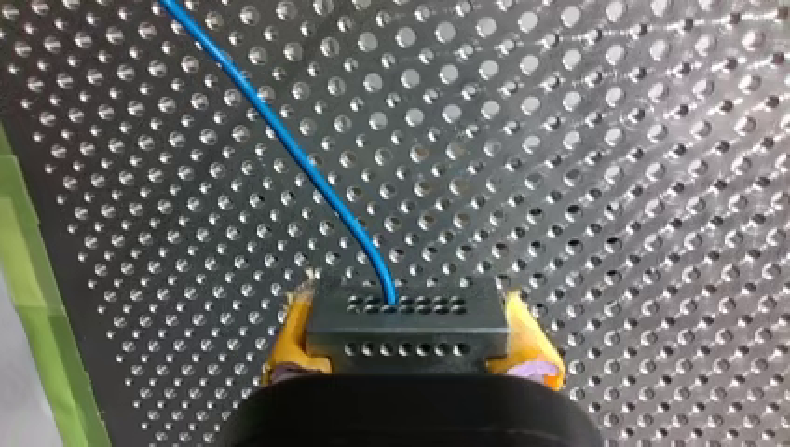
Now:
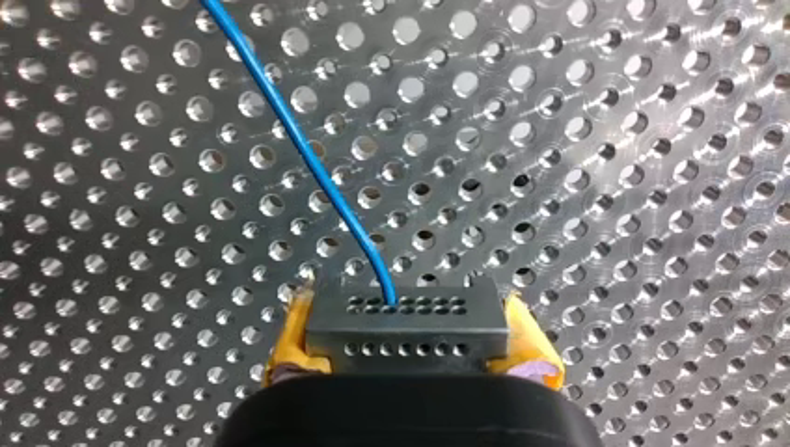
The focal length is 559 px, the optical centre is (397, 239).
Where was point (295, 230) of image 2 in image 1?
[445, 270]
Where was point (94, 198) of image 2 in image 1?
[311, 245]
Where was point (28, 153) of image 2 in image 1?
[272, 216]
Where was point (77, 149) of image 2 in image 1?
[304, 214]
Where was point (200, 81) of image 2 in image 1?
[390, 172]
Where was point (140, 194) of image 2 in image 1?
[342, 243]
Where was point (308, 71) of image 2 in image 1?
[463, 167]
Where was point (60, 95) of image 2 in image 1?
[298, 180]
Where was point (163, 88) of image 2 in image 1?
[365, 177]
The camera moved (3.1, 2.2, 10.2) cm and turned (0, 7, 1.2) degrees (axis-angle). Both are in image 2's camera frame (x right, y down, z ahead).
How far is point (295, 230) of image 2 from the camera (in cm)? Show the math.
Match in image 1: (445, 270)
Lens distortion: small
Corrected for the turn = (445, 270) rotated by (0, -7, -1.2) degrees = (377, 270)
Parallax in x = 377 - 295 = 82 px
Pixels from centre = 377 - 397 = -20 px
Depth = (focal length · move right - pixels from centre · move ahead) / parallax = (559 · 3.1 - (-20) · 10.2) / 82 = (1732.9 - (-204)) / 82 = 1936.9 / 82 = 23.6 cm
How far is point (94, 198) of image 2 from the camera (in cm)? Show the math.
Match in image 1: (311, 245)
Lens distortion: small
Corrected for the turn = (311, 245) rotated by (0, -7, -1.2) degrees = (240, 248)
Parallax in x = 240 - 94 = 146 px
Pixels from centre = 240 - 397 = -157 px
Depth = (focal length · move right - pixels from centre · move ahead) / parallax = (559 · 3.1 - (-157) · 10.2) / 146 = (1732.9 - (-1601.4)) / 146 = 3334.3 / 146 = 22.8 cm
